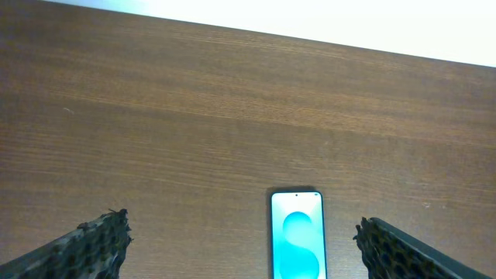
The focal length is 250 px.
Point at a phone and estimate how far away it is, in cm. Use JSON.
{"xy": [297, 208], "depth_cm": 35.7}
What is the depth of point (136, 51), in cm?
38.5
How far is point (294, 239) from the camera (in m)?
0.349
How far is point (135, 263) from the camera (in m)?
0.331
